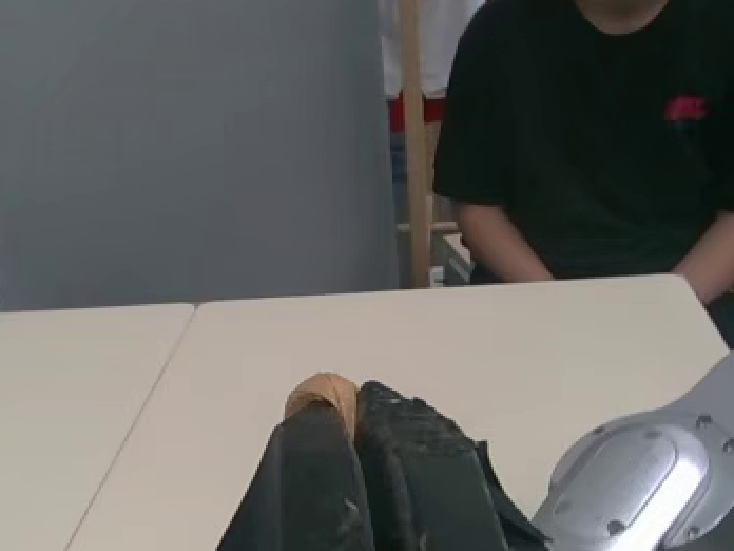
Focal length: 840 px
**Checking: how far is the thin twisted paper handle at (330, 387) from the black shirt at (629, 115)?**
0.953 m

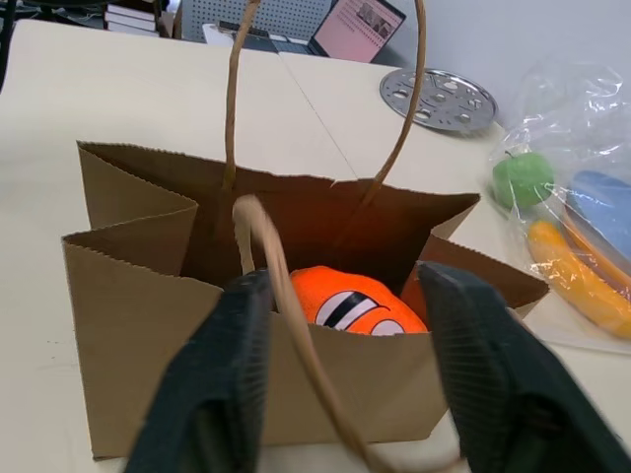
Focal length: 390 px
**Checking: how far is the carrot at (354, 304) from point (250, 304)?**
0.134 m

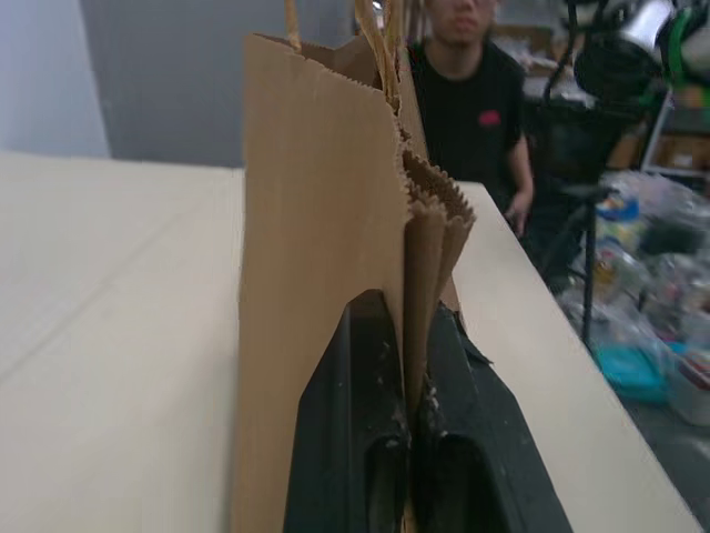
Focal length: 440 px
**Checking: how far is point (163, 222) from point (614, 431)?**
0.459 m

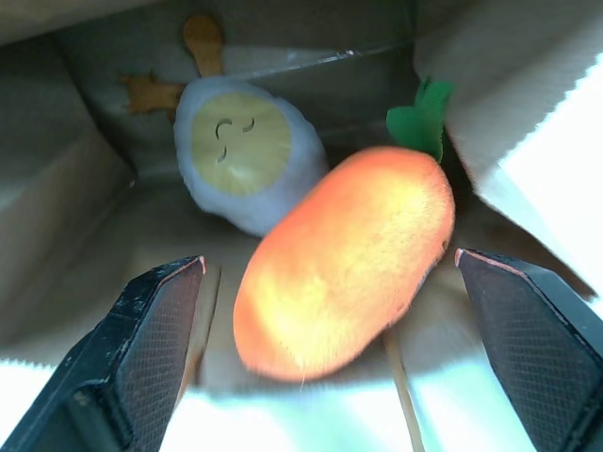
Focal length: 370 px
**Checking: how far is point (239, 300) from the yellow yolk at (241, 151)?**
0.068 m

